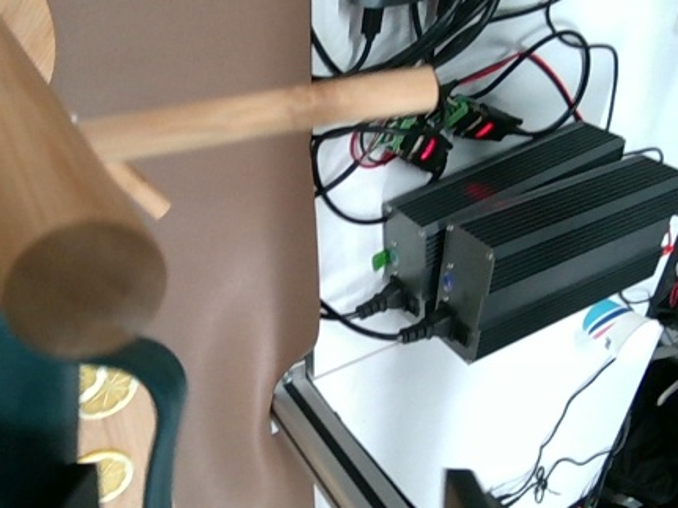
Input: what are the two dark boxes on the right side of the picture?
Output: they're ridged metal boxes with power cords plugged in, probably power supplies.
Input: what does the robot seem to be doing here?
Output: probably hanging a mug on a wooden rack
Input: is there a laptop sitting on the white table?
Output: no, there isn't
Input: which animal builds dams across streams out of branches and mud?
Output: beavers build dams out of branches and mud.
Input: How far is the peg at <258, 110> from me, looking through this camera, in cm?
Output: 12.3
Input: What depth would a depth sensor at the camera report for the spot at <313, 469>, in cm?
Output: 50.7
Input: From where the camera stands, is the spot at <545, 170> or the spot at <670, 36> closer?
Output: spot at <545, 170>
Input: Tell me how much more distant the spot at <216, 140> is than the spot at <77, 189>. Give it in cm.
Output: 3.9
